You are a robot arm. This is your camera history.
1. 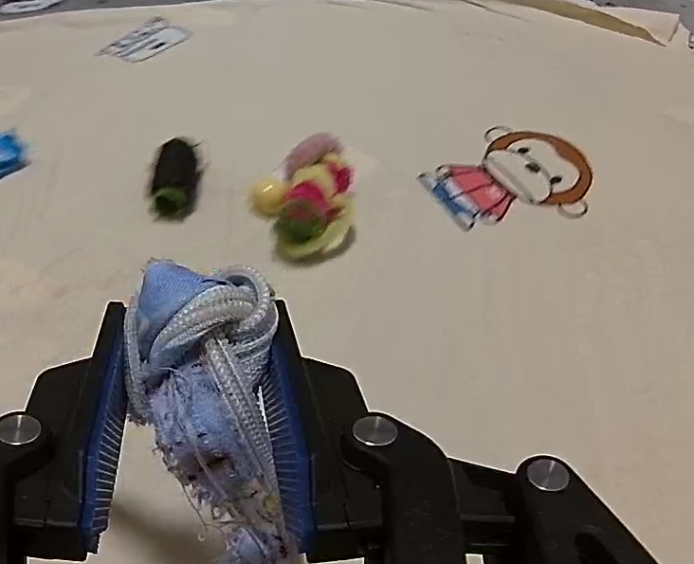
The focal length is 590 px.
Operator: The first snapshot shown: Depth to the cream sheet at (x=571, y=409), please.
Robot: roughly 24.5 centimeters
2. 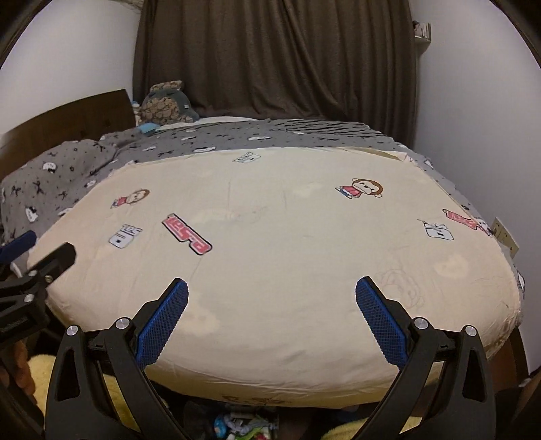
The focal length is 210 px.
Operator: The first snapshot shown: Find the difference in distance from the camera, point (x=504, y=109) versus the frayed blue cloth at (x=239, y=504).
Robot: roughly 30.2 centimeters
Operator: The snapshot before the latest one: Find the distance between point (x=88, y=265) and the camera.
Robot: roughly 29.0 centimeters
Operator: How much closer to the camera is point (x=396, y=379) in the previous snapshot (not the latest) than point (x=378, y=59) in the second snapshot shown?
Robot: 86.2 centimeters
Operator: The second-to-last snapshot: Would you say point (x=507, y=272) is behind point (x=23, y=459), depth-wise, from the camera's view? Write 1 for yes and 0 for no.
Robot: 1
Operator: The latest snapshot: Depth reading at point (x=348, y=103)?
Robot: roughly 141.9 centimeters
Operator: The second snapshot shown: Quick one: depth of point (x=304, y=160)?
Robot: roughly 58.0 centimeters
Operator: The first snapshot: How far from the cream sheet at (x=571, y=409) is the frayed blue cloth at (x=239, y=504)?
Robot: roughly 18.3 centimeters
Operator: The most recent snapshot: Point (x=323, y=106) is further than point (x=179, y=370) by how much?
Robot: roughly 120.9 centimeters
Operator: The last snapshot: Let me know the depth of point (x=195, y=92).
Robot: roughly 148.4 centimeters
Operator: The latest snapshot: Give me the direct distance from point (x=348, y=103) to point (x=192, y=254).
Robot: roughly 170.8 centimeters
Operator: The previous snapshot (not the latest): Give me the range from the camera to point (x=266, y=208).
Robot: roughly 32.3 centimeters
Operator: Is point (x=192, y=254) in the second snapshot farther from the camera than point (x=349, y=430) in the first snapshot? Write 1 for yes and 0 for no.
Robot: 1
